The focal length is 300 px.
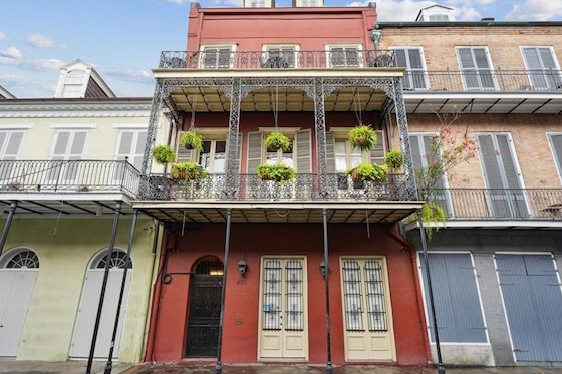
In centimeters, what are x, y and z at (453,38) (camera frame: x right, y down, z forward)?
(613, -530, 1094)

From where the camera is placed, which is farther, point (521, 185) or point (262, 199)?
point (521, 185)

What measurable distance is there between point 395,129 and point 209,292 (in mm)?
7538

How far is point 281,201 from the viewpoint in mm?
7431

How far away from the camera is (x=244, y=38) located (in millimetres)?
11111

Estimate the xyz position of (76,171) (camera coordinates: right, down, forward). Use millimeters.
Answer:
(-6165, -453, 9175)

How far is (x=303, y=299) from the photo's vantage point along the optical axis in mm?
8414

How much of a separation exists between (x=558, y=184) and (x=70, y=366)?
14381mm

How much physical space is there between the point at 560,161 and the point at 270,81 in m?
9.23

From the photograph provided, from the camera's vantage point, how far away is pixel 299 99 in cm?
962

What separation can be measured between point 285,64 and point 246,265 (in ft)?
20.2

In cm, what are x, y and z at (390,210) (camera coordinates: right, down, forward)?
(273, 58, 759)

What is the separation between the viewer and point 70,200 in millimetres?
8023

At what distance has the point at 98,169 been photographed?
31.5 feet

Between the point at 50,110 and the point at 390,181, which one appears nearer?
the point at 390,181

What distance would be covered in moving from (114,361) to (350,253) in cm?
697

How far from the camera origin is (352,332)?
8.12m

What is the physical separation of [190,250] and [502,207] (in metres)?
9.13

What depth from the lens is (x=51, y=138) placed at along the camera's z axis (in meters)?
10.3

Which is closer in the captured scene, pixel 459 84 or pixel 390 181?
pixel 390 181

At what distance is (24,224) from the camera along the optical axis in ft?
30.5
